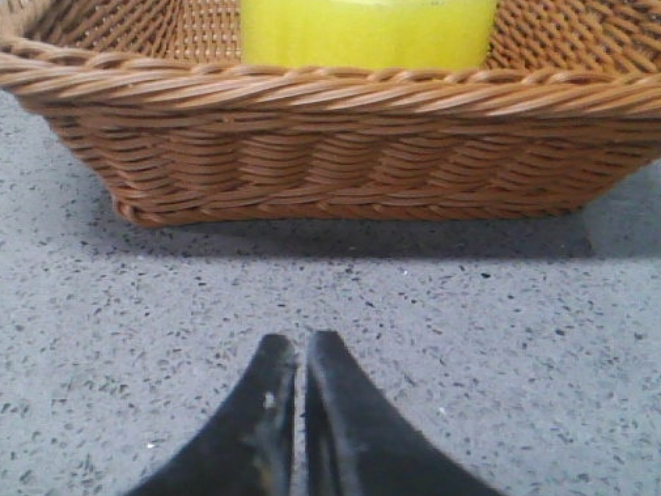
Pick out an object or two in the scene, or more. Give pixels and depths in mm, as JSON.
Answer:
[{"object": "brown wicker basket", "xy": [338, 149], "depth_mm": 194}, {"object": "tape", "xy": [367, 7], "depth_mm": 235}]

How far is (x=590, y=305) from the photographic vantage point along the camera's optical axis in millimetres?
209

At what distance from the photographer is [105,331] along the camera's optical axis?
18.5 centimetres

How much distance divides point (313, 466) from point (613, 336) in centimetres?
13.2

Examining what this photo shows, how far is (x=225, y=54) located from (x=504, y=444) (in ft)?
0.81

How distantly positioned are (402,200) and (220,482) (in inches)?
6.61

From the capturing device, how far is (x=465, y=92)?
0.18 metres

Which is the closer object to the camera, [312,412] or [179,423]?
[312,412]

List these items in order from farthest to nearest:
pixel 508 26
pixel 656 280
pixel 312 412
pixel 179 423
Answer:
pixel 508 26
pixel 656 280
pixel 179 423
pixel 312 412

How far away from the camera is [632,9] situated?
10.29 inches

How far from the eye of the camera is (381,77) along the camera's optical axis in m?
0.18

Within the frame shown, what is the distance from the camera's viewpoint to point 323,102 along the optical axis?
17.1cm

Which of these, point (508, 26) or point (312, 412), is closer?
point (312, 412)

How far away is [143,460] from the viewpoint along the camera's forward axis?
0.15 m

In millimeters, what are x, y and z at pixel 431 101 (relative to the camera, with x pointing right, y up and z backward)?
(27, 40, -174)

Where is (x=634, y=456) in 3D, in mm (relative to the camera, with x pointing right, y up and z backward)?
(74, -51, -165)

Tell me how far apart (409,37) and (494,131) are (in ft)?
0.23

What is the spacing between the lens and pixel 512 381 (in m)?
0.18
